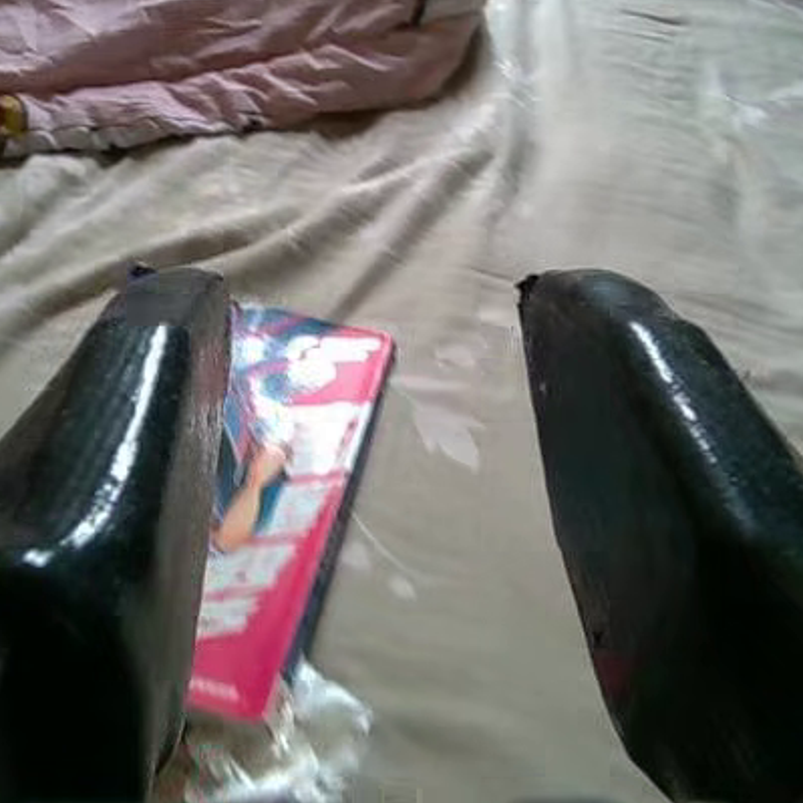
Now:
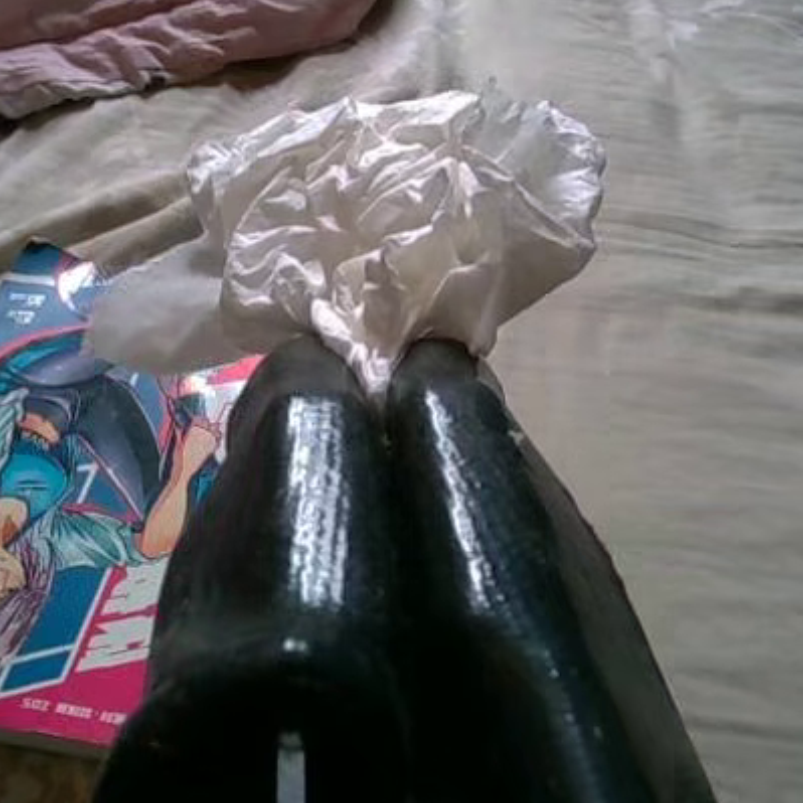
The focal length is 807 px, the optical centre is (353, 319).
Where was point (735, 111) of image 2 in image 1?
[793, 199]
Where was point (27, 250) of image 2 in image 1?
[132, 273]
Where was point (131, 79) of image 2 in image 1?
[231, 121]
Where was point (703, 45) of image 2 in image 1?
[768, 131]
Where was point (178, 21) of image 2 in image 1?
[277, 70]
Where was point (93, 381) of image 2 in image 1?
hidden
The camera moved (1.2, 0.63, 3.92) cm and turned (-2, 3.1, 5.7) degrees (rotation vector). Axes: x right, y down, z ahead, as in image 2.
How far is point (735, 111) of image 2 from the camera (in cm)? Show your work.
In image 1: (793, 199)
Lens distortion: small
With the camera's turn undone = (793, 199) rotated by (2, -3.1, -5.7) degrees = (726, 134)
Disparity in y = 134 − 111 = 23 px
Pixels from centre = 134 − 319 = -185 px
Depth = (focal length × move down − pixels from centre × move ahead) / disparity = (807 × 0.63 − (-185) × 3.92) / 23 = (508.41 − (-725.2)) / 23 = 1233.61 / 23 = 53.6 cm
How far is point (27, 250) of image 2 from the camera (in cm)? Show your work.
In image 1: (132, 273)
Lens distortion: small
With the camera's turn undone = (132, 273) rotated by (2, -3.1, -5.7) degrees = (79, 269)
Disparity in x = 79 − 27 = 52 px
Pixels from centre = 79 − 353 = -274 px
Depth = (focal length × move right − pixels from centre × move ahead) / disparity = (807 × 1.2 − (-274) × 3.92) / 52 = (968.4 − (-1074.08)) / 52 = 2042.48 / 52 = 39.3 cm
